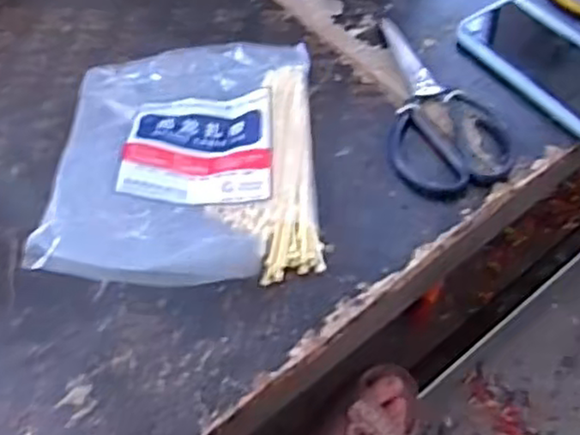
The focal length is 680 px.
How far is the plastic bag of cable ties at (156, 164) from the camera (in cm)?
55.1
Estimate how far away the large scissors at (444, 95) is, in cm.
58.6
